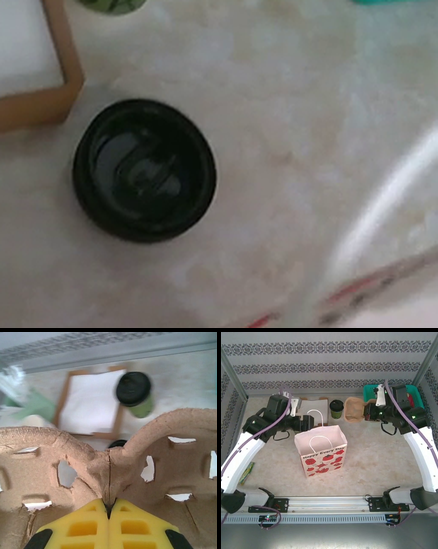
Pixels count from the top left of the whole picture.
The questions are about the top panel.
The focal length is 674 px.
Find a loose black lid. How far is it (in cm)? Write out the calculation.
Location: (143, 169)
Edges: (90, 121), (194, 224)
Apparent span = sqrt((194 - 90)^2 + (224 - 121)^2) = 146 px
Real span: about 8.9 cm
Distance from the camera = focal length * real span / apparent span = 674 * 8.9 / 146 = 41.1 cm
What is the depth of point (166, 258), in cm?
43.8
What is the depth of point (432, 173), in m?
0.536
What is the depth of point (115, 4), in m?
0.448
